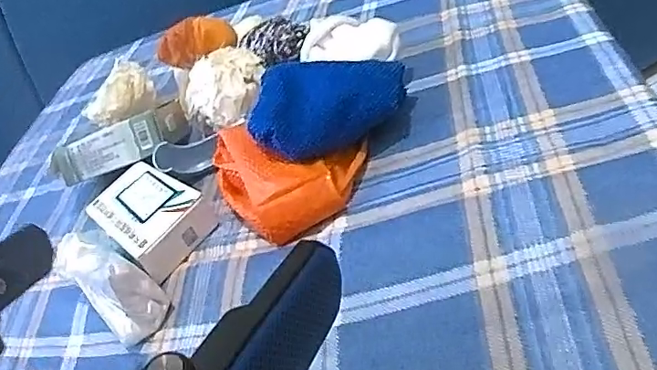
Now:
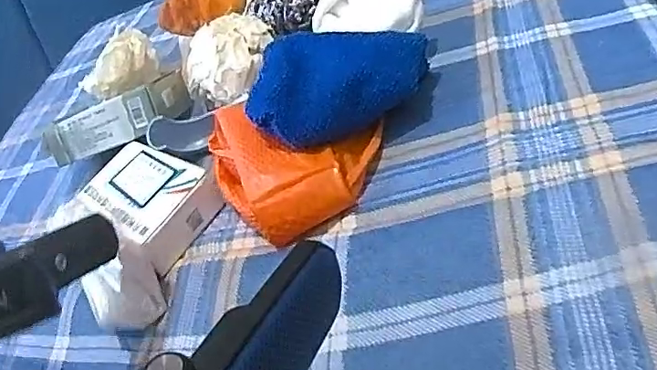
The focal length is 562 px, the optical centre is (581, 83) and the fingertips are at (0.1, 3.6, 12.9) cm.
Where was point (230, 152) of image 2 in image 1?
[234, 164]
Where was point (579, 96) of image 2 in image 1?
[537, 111]
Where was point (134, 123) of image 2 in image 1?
[140, 145]
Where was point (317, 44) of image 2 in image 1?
[307, 71]
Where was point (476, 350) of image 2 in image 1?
[452, 318]
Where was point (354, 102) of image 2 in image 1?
[343, 119]
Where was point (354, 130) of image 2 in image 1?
[343, 144]
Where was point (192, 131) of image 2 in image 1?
[191, 155]
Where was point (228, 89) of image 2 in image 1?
[226, 115]
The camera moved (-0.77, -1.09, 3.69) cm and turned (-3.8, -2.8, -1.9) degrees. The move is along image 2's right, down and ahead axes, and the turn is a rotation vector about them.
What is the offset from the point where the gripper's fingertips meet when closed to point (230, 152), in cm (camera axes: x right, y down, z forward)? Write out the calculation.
In image 1: (234, 164)
Lens distortion: too large to triangulate
Depth by eye ≈ 20.3 cm
Right of the camera ≈ -14.9 cm
Down from the camera ≈ 2.9 cm
From the fingertips = (right, down, depth) - fingertips = (-14.9, 2.9, 20.3) - (0.1, 3.6, 12.9) = (-15.0, -0.7, 7.4) cm
If I closed now, would that point be between the fingertips? no
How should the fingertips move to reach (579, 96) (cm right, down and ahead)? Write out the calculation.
In image 1: (537, 111)
Lens distortion: small
With the camera's turn undone = (537, 111) rotated by (3.8, 2.8, 1.9) degrees = (564, 73)
Disparity in y = 73 - 96 = -23 px
Pixels from centre = 73 - 83 = -10 px
Depth = (focal length · move down - pixels from centre · move ahead) / disparity = (562 · (-1.09) - (-10) · 3.69) / (-23) = (-612.58 - (-36.9)) / (-23) = -575.68 / (-23) = 25.0 cm
Right of the camera = (x - centre x) · depth / focal length = (579 - 581) · 25.0 / 562 = -0.1 cm
Down from the camera = (y - centre y) · depth / focal length = (96 - 83) · 25.0 / 562 = 0.6 cm
From the fingertips = (right, down, depth) - fingertips = (-0.1, 0.6, 25.0) - (0.1, 3.6, 12.9) = (-0.2, -3.0, 12.1) cm
If I closed now, would that point be between the fingertips? no
